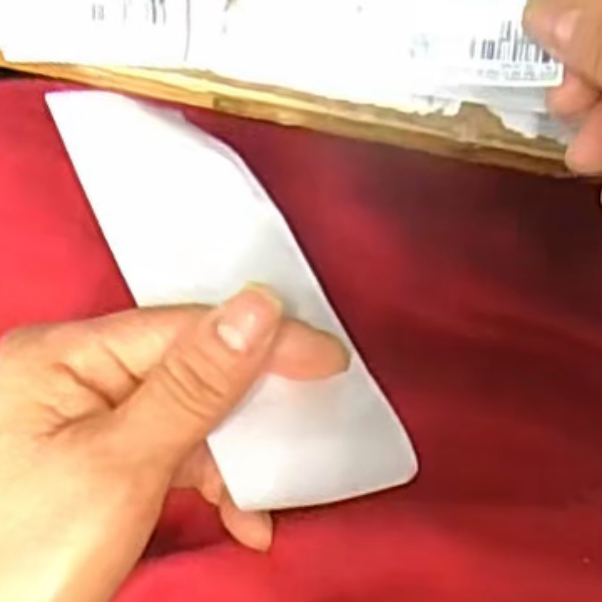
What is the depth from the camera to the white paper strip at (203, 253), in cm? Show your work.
Opposite edges: (131, 97), (332, 504)
True size parallel to the image plane ≈ 13.3 cm
Size in pixels = √((332 - 131)² + (504 - 97)²) = 454 px
Focal length ≈ 1010 px
Depth = focal length · true size / size in pixels = 1010 · 13.3 / 454 = 29.6 cm
